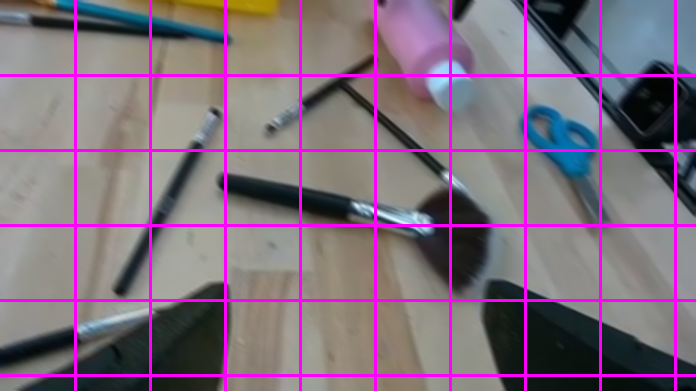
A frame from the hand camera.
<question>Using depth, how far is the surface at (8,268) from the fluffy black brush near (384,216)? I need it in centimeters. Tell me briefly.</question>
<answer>Estimated: 17.4 centimetres.</answer>
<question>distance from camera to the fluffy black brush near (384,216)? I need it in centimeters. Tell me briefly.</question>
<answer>Close to 24.9 centimetres.</answer>
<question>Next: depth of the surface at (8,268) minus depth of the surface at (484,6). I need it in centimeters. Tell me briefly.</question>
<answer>That's about -33.8 centimetres.</answer>
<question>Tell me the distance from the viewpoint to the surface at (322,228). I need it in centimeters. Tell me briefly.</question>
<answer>24.7 centimetres, roughly.</answer>
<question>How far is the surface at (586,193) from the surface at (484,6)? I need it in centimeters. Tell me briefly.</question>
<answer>approx 28.9 centimetres</answer>
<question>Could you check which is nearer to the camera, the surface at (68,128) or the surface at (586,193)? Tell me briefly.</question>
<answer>I'd say the surface at (68,128).</answer>
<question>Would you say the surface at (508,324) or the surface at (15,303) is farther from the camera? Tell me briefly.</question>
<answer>the surface at (15,303)</answer>
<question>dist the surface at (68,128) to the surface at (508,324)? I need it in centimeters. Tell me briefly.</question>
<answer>Roughly 25.2 centimetres.</answer>
